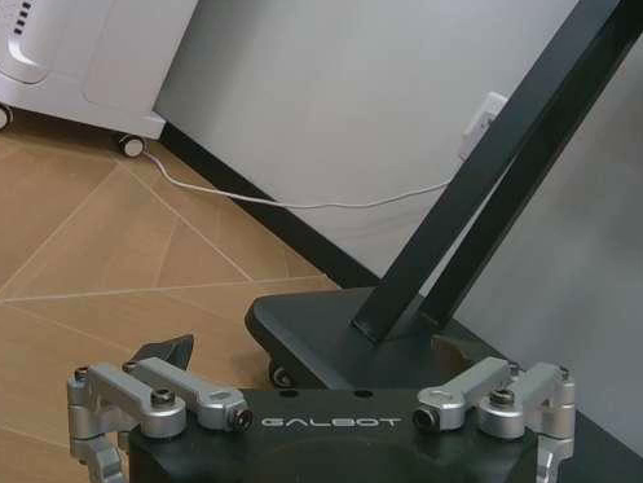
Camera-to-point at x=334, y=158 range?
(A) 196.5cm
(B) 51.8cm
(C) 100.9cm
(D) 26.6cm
C
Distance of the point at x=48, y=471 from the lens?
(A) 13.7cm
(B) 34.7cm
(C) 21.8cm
B
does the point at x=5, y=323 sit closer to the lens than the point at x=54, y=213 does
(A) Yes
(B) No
A
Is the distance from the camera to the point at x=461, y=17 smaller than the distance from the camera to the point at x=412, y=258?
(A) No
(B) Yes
A
